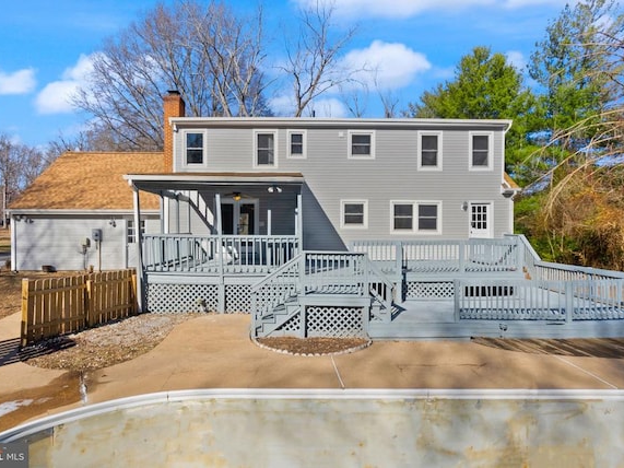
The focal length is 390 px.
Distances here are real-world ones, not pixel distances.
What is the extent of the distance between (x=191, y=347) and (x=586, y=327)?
7903 mm

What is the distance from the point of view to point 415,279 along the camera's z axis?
10737 mm

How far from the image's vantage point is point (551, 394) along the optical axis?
5.28m

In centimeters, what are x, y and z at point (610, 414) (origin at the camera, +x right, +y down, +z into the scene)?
(400, 242, 529)

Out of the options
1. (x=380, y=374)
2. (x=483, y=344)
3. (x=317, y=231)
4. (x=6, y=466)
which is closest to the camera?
(x=6, y=466)

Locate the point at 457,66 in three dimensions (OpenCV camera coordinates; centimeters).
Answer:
(940, -1087, 2532)

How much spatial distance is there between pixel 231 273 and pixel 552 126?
21.1 m

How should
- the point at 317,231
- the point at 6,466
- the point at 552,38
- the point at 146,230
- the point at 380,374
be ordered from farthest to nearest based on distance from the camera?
the point at 552,38 → the point at 146,230 → the point at 317,231 → the point at 380,374 → the point at 6,466

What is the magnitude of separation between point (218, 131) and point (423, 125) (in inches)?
284

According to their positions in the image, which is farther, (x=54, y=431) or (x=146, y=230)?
(x=146, y=230)

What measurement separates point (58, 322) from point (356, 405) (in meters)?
6.38

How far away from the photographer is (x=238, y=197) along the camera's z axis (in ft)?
39.4

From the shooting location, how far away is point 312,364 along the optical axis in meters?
6.41

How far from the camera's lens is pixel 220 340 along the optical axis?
25.3 feet

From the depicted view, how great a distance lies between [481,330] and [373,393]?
369 cm

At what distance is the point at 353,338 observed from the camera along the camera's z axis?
7886mm

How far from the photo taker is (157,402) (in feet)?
16.5

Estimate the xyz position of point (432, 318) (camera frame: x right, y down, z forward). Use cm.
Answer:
(249, 176, 811)

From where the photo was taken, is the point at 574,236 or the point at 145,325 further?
the point at 574,236

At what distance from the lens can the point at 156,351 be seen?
711 centimetres

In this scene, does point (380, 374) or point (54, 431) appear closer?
point (54, 431)

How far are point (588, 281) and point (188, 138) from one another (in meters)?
12.2

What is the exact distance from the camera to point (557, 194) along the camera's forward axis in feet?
46.9
